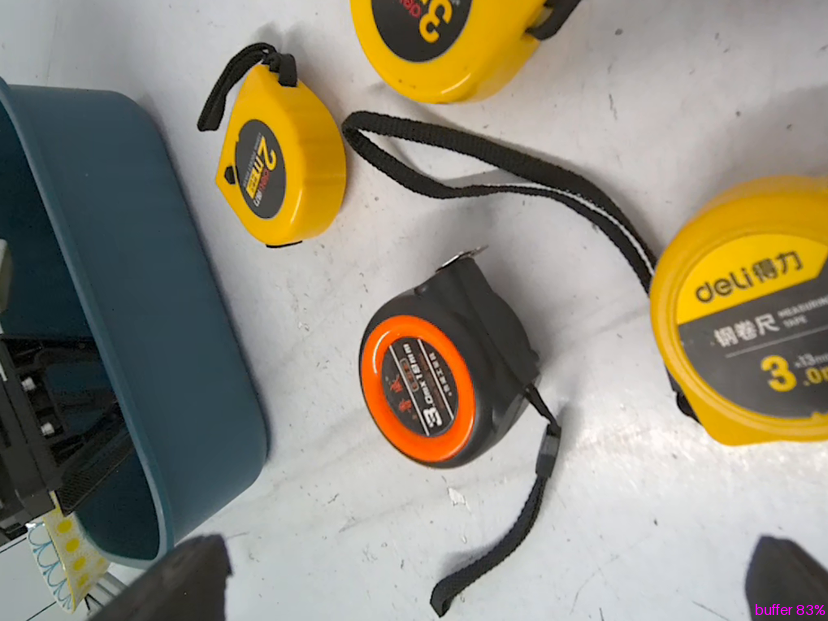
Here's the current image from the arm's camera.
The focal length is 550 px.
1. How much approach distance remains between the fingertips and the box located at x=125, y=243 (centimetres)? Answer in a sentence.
Only counting the approach direction, the box located at x=125, y=243 is forward of the fingertip plane by 17.1cm.
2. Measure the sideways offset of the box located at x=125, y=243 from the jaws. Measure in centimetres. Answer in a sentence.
Relative to the jaws, the side-to-side position of the box located at x=125, y=243 is 17.5cm left.
